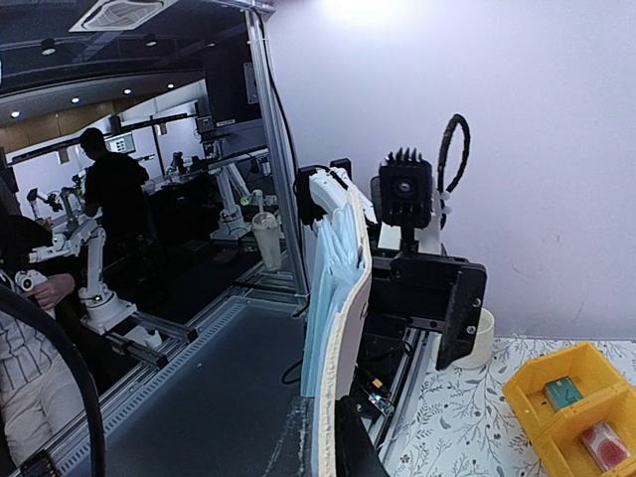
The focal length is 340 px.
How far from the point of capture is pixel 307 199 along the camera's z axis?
1.881 ft

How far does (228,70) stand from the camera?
793mm

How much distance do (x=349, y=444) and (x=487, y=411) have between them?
538 mm

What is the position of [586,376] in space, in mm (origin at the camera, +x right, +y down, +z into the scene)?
(464, 242, 427)

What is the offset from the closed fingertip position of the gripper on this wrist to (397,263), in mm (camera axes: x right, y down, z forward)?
(58, -32, 157)

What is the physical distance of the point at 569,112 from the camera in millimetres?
464

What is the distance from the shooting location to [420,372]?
23.04 inches

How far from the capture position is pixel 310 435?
7.4 cm

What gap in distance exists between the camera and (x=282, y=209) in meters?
0.785

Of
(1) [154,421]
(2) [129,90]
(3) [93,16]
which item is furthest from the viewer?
(2) [129,90]

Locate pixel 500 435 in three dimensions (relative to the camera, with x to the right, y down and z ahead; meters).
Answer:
(0.282, 0.310, 0.414)

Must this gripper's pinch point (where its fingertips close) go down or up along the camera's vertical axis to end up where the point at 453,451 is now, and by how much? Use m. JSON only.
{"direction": "down", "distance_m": 0.271}

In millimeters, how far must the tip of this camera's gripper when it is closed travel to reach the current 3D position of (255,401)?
560

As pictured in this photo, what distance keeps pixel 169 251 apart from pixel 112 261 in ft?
2.273

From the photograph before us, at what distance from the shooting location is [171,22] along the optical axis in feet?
11.901

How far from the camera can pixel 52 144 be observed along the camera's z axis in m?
2.436

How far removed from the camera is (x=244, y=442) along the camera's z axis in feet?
1.595

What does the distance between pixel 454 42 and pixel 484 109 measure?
13.5cm

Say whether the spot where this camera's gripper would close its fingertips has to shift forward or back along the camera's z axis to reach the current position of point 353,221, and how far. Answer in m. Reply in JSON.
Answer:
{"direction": "forward", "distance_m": 0.048}

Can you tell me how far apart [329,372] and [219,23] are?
461.1 cm

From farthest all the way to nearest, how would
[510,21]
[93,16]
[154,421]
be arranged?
[93,16] → [154,421] → [510,21]

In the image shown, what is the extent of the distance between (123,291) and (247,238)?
2220mm

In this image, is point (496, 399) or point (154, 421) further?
point (154, 421)

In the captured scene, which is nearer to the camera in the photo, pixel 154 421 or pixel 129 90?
pixel 154 421

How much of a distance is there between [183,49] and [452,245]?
187.88 inches

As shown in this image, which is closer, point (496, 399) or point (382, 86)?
point (496, 399)

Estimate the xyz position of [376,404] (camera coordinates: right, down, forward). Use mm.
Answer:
(95, 282, 516)
